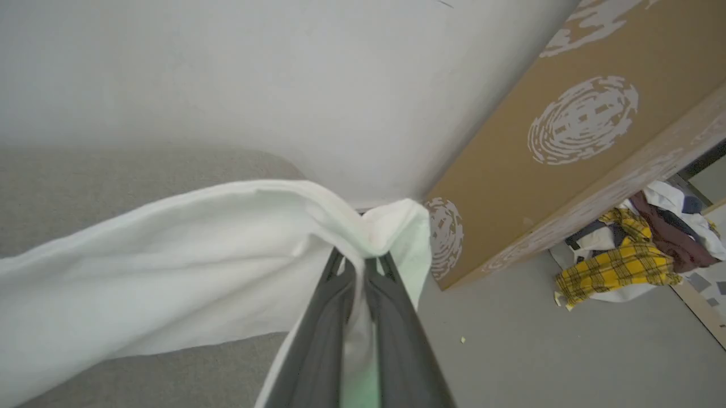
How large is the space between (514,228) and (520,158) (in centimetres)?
14.5

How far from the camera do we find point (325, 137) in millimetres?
559

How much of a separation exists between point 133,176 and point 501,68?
0.66 meters

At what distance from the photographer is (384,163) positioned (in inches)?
27.20

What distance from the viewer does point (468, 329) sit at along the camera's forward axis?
0.74 metres

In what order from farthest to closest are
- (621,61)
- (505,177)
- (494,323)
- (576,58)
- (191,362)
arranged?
(494,323), (505,177), (576,58), (621,61), (191,362)

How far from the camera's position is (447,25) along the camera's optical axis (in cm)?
45.7

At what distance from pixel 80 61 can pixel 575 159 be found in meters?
0.72

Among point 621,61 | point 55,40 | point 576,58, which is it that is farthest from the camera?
point 576,58

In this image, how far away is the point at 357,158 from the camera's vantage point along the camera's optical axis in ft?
2.10

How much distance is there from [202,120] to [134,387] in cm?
37.2

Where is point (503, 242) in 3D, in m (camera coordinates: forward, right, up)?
(0.606, 0.313, -0.086)

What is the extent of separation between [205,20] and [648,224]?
3.678ft

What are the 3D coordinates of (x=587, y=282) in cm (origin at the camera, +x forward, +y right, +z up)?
(84.1, 70.0, -24.4)

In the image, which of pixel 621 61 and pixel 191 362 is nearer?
pixel 191 362

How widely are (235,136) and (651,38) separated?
64.2 cm

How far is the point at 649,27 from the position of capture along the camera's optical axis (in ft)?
1.18

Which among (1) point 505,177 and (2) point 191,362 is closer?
(2) point 191,362

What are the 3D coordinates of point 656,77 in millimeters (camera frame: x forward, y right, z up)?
(361, 407, 173)

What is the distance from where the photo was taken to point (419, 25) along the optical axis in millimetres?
442

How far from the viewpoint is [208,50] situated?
366 millimetres

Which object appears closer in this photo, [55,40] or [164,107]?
[55,40]

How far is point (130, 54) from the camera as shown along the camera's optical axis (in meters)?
0.34
